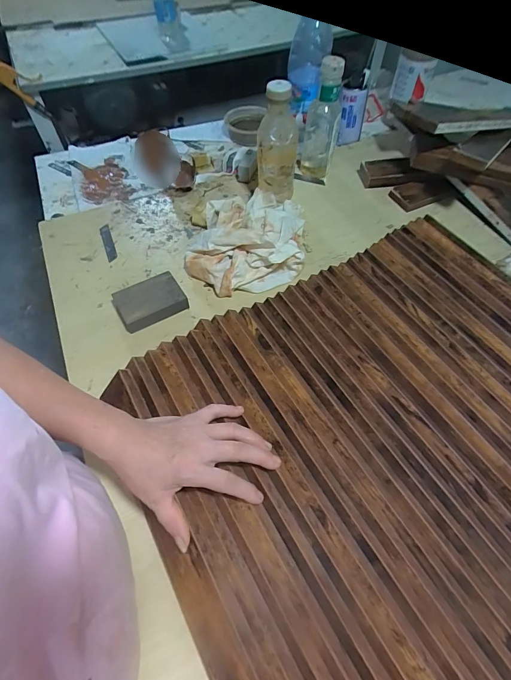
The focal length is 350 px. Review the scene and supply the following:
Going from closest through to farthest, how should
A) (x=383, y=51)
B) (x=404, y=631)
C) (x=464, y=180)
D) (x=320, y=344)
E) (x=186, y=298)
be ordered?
(x=404, y=631) → (x=320, y=344) → (x=186, y=298) → (x=464, y=180) → (x=383, y=51)

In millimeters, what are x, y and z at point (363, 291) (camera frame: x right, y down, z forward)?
(163, -73, 523)

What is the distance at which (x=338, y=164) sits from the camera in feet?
2.532

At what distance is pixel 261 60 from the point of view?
104.0 centimetres

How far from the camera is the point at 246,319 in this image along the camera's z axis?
49.3cm

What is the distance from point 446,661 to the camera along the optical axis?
30.0cm

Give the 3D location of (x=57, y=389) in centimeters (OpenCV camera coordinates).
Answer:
(-20.1, 5.0, 35.1)

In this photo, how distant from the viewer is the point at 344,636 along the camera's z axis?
1.014 feet

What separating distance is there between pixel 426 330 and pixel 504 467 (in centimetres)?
18.9

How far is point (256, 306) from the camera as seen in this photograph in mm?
507

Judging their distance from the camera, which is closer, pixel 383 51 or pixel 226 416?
pixel 226 416

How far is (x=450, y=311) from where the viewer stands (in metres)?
0.503

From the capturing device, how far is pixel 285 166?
25.09 inches

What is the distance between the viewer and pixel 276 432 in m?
0.405

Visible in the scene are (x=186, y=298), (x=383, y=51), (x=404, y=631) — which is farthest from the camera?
(x=383, y=51)

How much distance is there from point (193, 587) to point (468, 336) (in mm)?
455

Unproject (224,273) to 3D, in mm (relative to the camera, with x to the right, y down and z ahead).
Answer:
(-49, -107, 557)

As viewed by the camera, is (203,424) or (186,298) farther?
(186,298)

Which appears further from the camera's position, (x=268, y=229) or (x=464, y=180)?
(x=464, y=180)

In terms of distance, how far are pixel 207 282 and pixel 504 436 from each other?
46.3 cm

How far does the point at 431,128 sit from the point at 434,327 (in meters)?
0.360

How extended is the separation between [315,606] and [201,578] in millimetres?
110

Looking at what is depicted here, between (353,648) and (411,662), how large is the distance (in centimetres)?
5.0
